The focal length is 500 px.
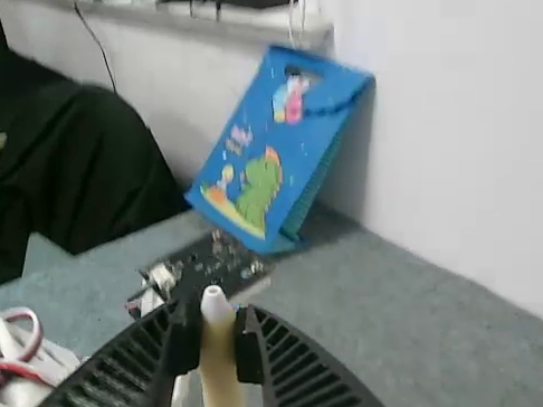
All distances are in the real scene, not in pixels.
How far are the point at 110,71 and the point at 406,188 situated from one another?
938 mm

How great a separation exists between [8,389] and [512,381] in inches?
17.65

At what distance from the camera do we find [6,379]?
162 mm

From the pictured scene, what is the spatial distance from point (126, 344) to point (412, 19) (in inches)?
20.53

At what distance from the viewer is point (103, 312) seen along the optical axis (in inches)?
22.62

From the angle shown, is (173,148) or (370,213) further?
(173,148)

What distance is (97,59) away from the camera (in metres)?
1.33

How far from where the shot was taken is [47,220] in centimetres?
90.5

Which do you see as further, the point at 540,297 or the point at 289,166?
the point at 289,166

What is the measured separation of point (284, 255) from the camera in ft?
2.16

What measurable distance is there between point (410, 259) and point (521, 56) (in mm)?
273

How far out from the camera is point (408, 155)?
60.5cm

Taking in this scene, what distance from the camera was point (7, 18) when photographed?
1904 millimetres

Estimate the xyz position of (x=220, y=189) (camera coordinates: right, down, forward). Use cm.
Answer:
(-7.5, -2.1, 73.7)

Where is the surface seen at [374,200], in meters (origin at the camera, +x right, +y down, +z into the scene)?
(0.137, -0.004, 0.673)

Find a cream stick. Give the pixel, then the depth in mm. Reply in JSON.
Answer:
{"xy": [221, 391], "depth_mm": 134}

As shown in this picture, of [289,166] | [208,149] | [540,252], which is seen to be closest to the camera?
[540,252]

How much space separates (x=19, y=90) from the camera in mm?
1452
